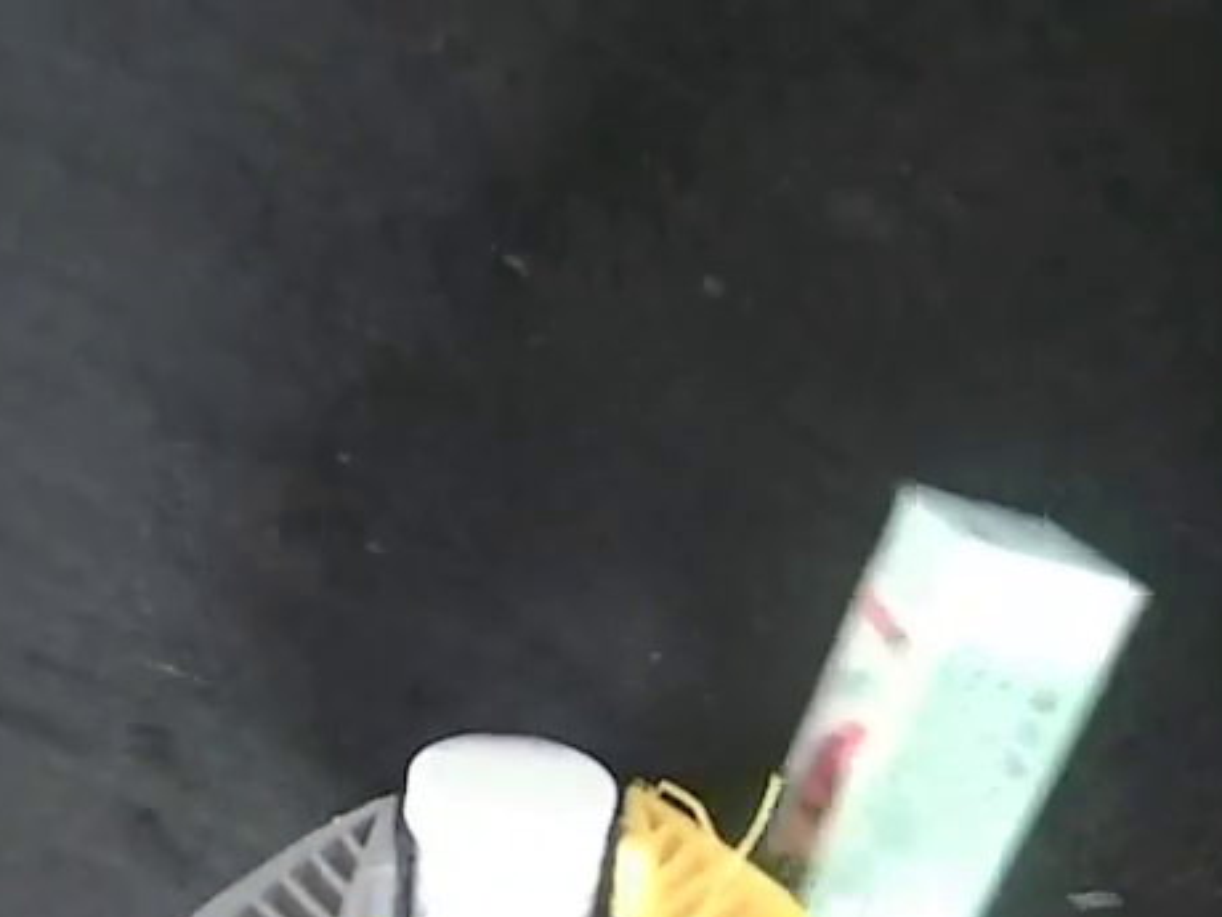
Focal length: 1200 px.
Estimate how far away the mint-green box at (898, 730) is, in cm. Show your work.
Real size ≈ 2.3 cm
Endpoints: (815, 689), (1041, 802)
Size in the image = √((1041 − 815)² + (802 − 689)²) = 253 px
Depth = focal length × real size ÷ size in the image = 1200 × 2.3 ÷ 253 = 10.9 cm
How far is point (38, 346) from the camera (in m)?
0.108
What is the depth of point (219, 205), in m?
0.103
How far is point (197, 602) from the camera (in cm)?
11.8
